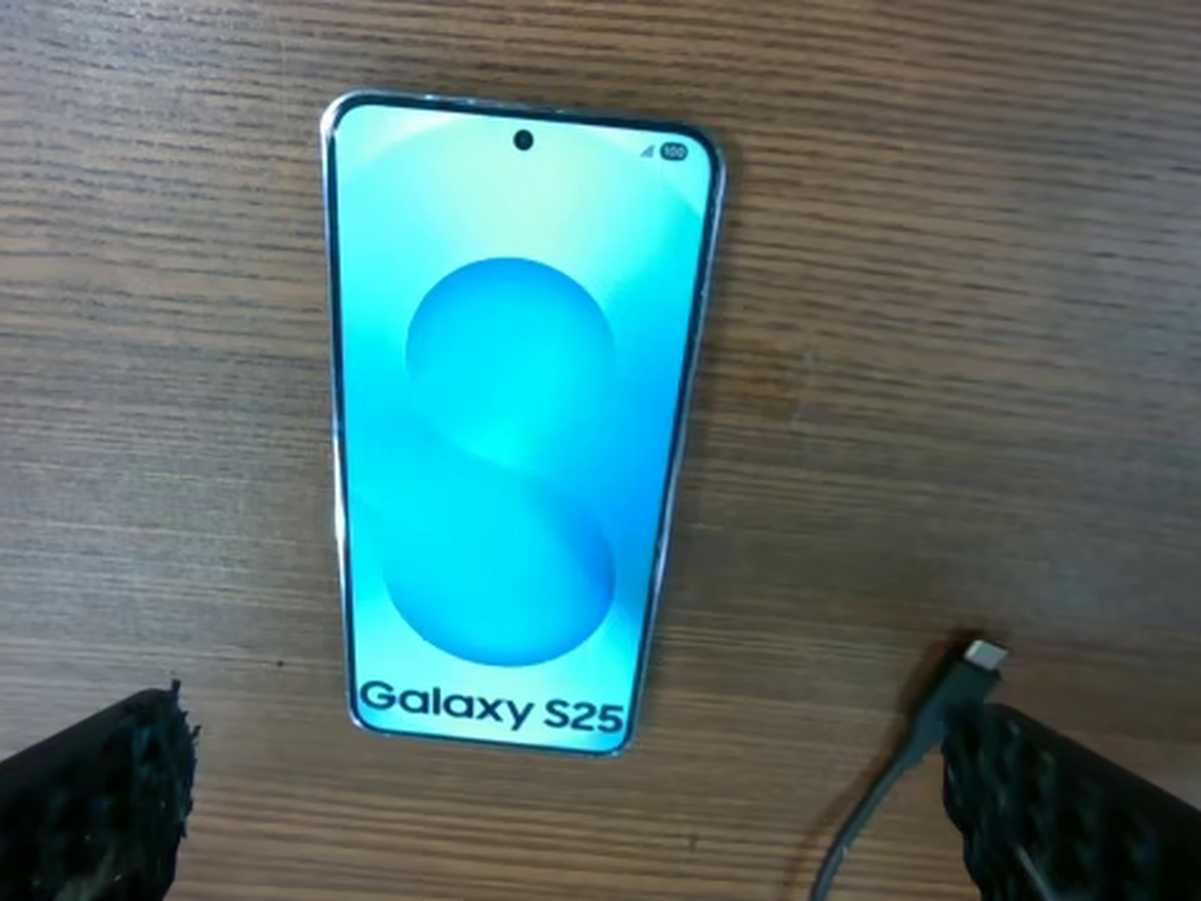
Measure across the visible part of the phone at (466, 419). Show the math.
Real span: about 7.0 cm
Edge pixels: (333, 406), (682, 442)
Span in pixels = sqrt((682 - 333)^2 + (442 - 406)^2) = 351 px
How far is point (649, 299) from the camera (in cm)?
15.1
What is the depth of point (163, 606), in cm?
19.4
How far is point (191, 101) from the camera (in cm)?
14.6
